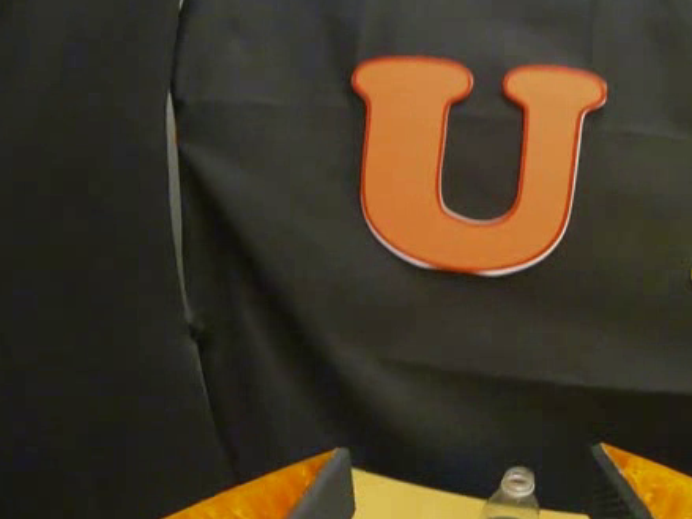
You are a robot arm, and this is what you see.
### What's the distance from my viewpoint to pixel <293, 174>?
67.9 centimetres

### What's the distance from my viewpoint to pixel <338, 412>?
72.7 centimetres

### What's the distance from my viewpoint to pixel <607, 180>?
52.4 centimetres

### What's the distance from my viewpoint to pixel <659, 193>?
50.1 centimetres

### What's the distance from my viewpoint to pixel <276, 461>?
81.6 centimetres

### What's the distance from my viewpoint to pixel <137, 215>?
67.0 centimetres

